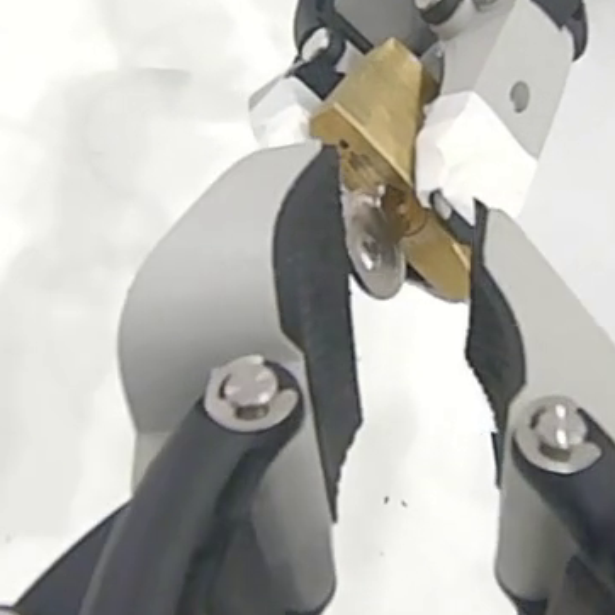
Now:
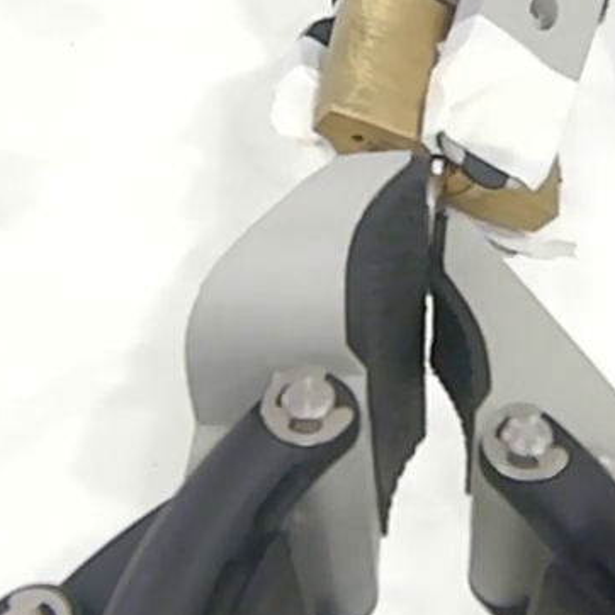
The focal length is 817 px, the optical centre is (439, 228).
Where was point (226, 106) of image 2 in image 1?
[71, 105]
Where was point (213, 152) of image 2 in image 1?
[53, 150]
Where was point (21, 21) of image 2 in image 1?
out of view
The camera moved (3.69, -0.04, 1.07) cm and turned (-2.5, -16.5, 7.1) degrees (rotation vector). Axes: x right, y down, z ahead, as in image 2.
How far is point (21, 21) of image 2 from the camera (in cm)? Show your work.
Match in image 1: out of view, so can't triangulate
Depth by eye ~ 36.1 cm
